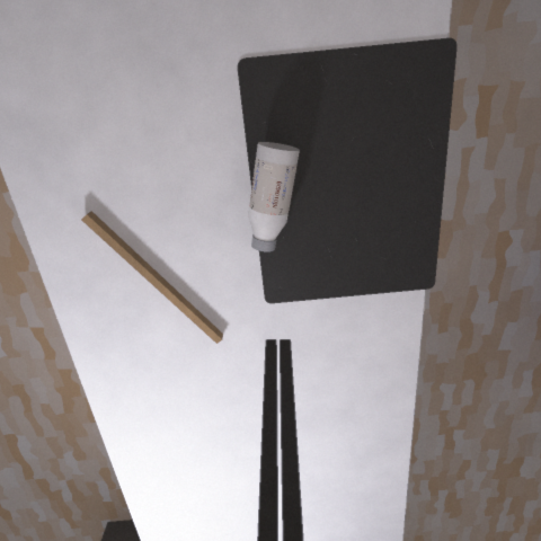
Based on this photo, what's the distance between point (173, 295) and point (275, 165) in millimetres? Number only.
226

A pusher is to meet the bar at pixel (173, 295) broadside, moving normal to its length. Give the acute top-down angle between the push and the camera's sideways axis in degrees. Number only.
38

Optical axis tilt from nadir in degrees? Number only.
26

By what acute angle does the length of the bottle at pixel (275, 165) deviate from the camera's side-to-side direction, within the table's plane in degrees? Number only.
81

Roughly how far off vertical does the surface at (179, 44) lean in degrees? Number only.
90

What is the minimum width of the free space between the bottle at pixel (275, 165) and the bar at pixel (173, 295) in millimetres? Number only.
129

